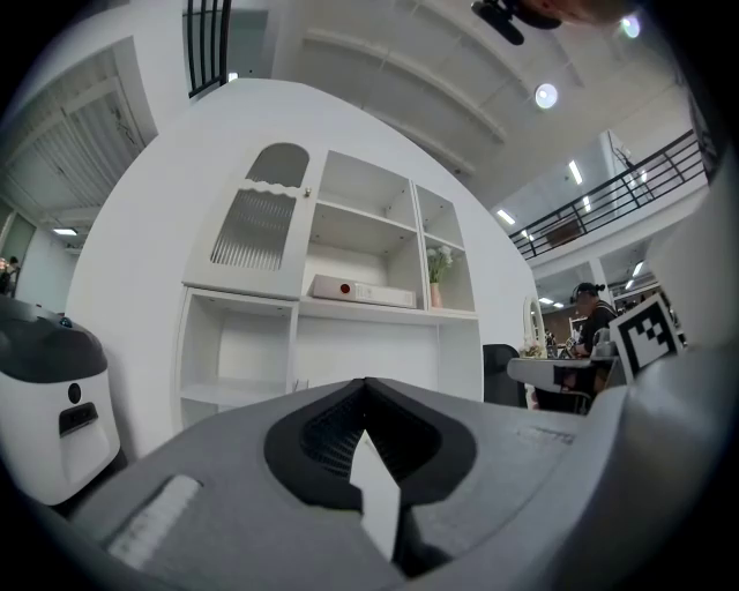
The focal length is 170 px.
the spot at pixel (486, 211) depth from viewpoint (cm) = 167.5
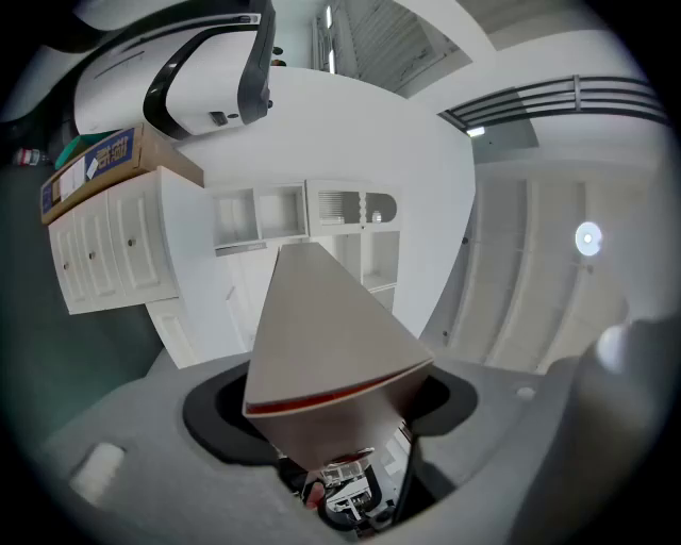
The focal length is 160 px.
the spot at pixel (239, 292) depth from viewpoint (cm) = 100.9
